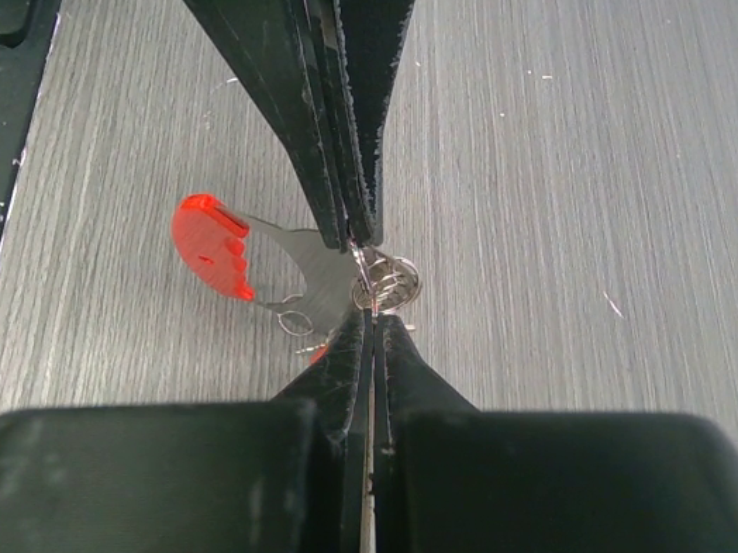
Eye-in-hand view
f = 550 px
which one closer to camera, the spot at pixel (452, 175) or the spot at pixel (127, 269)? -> The spot at pixel (127, 269) is the nearer one.
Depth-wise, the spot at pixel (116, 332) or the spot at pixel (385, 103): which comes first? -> The spot at pixel (385, 103) is in front.
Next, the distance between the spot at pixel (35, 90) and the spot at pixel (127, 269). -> Close to 0.103 metres.
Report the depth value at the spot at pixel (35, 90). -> Approximately 0.278 metres.
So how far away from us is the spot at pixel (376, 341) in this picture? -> Roughly 0.121 metres.
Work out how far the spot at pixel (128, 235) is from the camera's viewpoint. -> 0.277 metres, roughly.
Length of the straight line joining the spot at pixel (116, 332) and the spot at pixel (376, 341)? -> About 0.187 metres.
